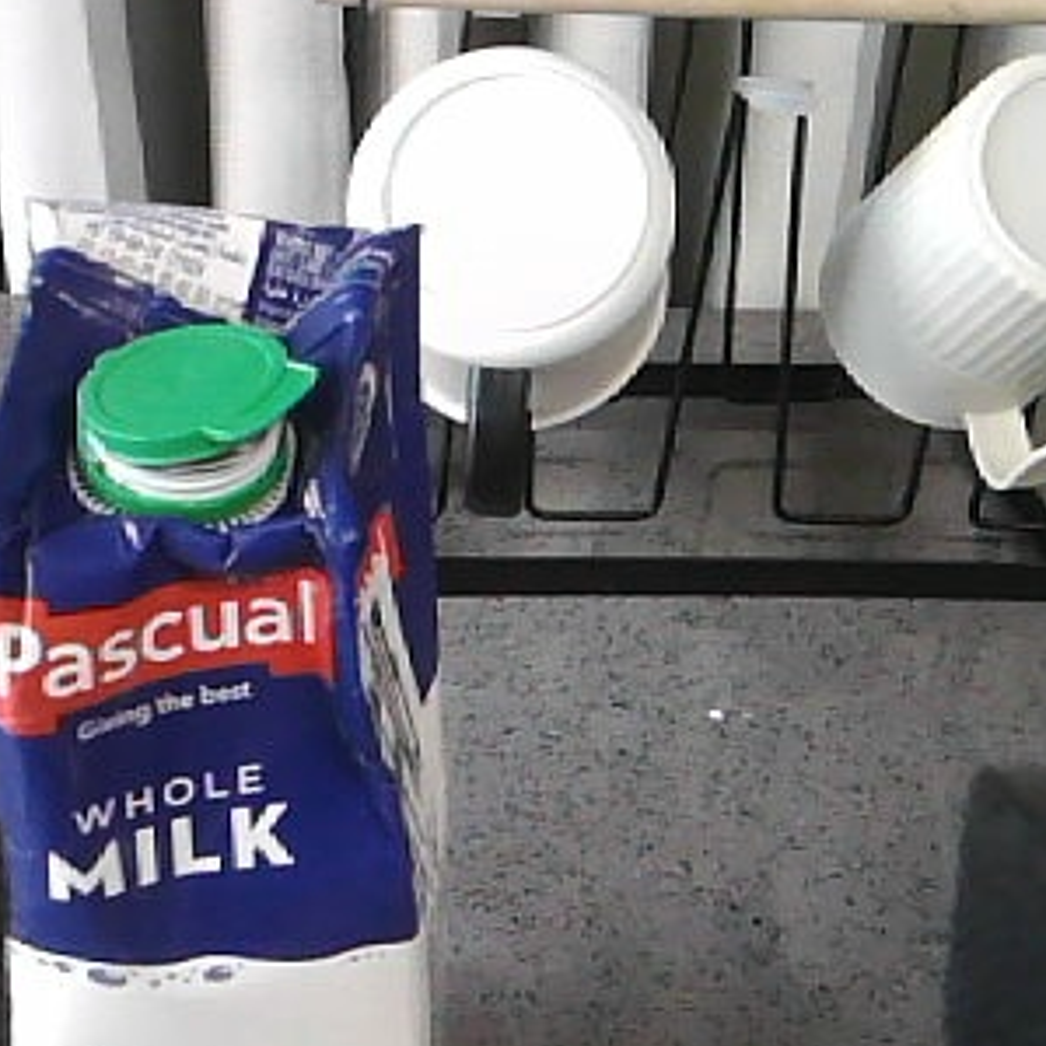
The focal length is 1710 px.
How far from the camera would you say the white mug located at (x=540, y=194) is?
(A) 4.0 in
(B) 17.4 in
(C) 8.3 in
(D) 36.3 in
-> (B) 17.4 in
